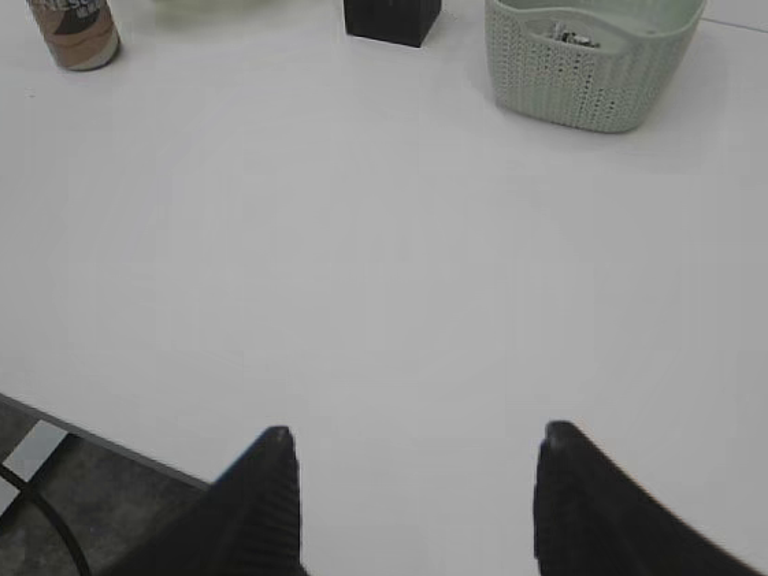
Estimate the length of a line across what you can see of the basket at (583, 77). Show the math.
Actual span ~ 13.8 cm
Edges: (488, 67), (678, 67)
Span in pixels = 678 - 488 = 190 px
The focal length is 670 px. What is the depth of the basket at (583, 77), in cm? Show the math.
Depth = focal length * actual span / span in pixels = 670 * 13.8 / 190 = 48.7 cm
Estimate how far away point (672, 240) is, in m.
0.458
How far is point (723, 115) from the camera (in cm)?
54.2
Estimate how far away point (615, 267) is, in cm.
44.4
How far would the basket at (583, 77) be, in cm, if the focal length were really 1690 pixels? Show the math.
Depth = focal length * actual span / span in pixels = 1690 * 13.8 / 190 = 122.7 cm
